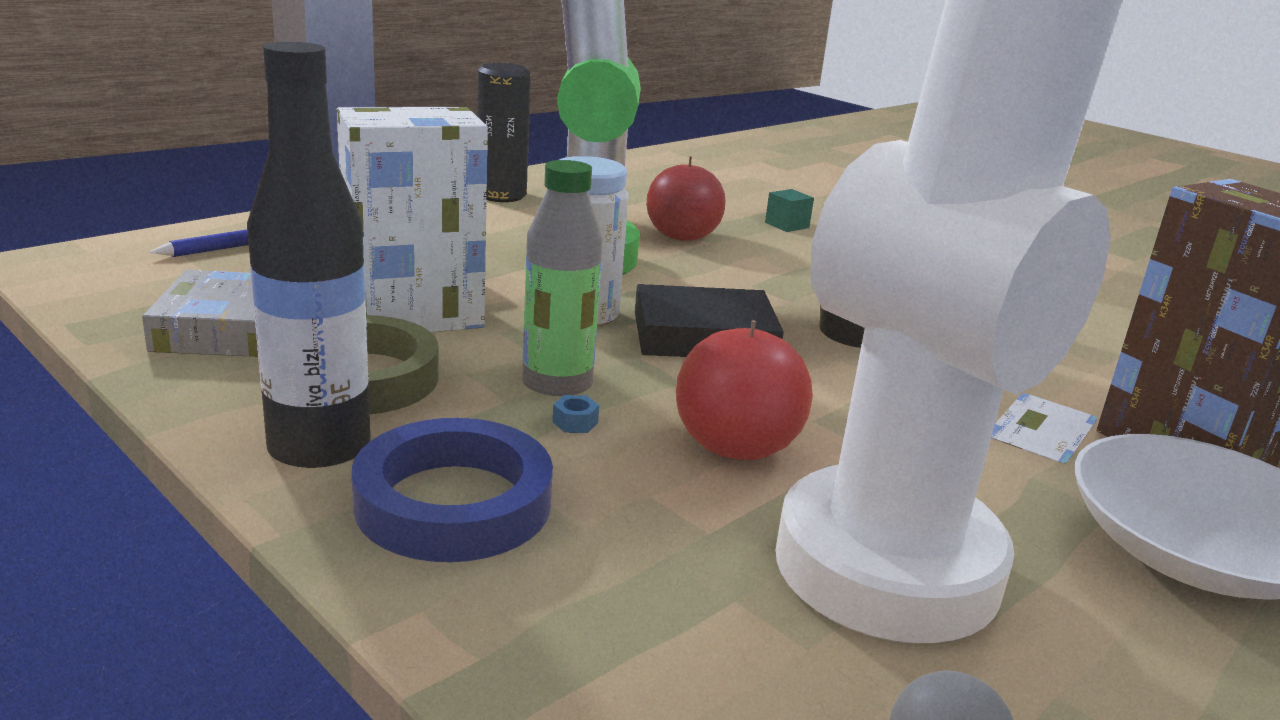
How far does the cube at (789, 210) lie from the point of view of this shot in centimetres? about 105.1 centimeters
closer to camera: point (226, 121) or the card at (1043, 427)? the card at (1043, 427)
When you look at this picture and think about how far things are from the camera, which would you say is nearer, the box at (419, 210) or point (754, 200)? the box at (419, 210)
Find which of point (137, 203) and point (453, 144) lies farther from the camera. point (137, 203)
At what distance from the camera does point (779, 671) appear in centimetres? about 47.3 centimeters
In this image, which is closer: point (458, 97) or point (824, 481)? point (824, 481)
